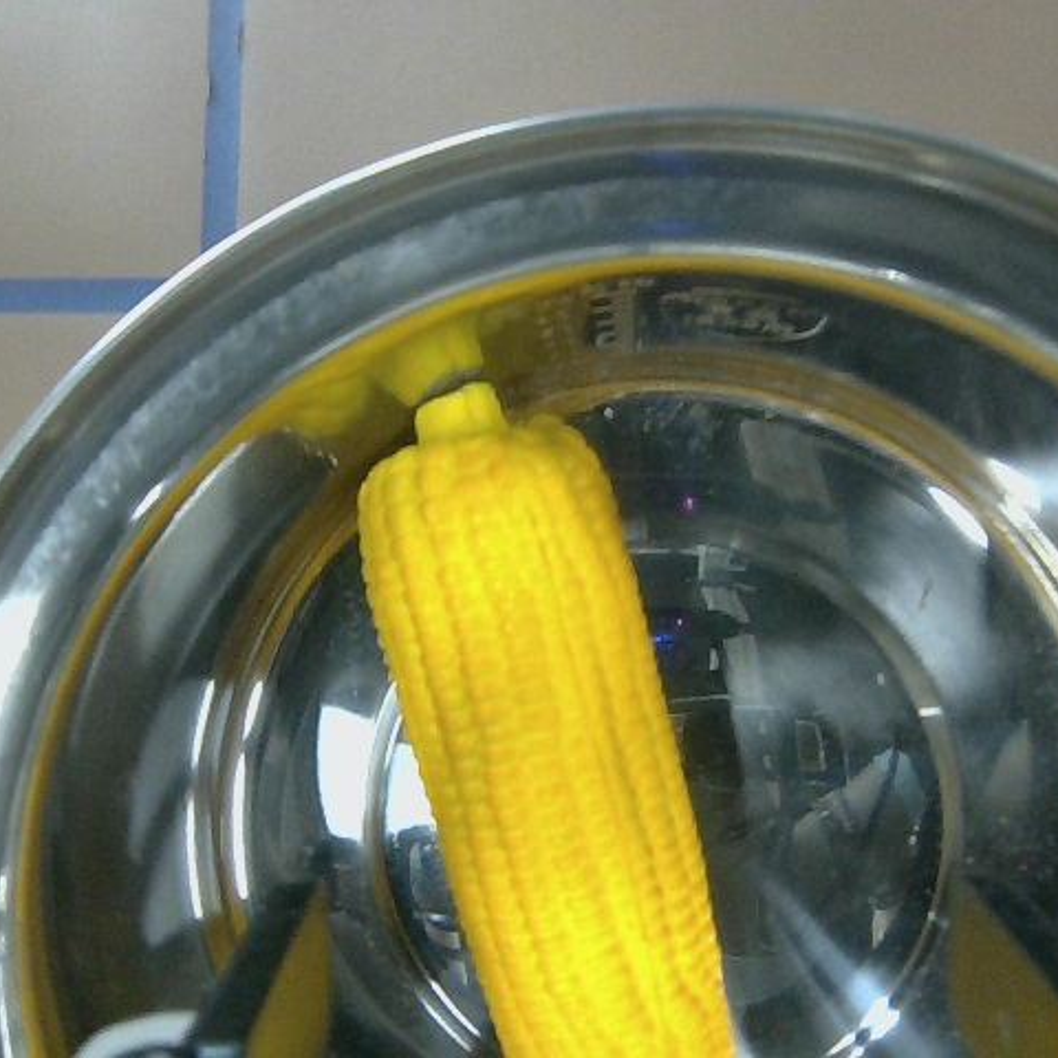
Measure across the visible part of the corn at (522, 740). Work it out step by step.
Actual size ≈ 4.8 cm
Endpoints: (420, 768), (664, 702)
Size in pixels = √((664 - 420)² + (768 - 702)²) = 253 px
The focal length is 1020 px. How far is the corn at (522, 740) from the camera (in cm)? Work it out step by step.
Distance = focal length · actual size / size in pixels = 1020 · 4.8 / 253 = 19.4 cm
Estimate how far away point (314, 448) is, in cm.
18.6
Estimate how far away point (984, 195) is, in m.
0.14
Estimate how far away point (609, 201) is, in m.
0.15
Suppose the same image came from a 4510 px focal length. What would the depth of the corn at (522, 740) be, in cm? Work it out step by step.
Distance = focal length · actual size / size in pixels = 4510 · 4.8 / 253 = 85.6 cm
